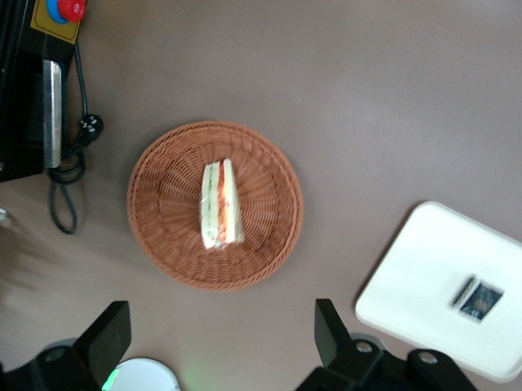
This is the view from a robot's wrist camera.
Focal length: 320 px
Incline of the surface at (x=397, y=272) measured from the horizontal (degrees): 1 deg
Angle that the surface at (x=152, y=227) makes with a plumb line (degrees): 39 deg
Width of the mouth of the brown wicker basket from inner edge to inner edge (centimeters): 27.3 cm
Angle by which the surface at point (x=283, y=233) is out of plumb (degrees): 29 deg
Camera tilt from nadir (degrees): 13 deg
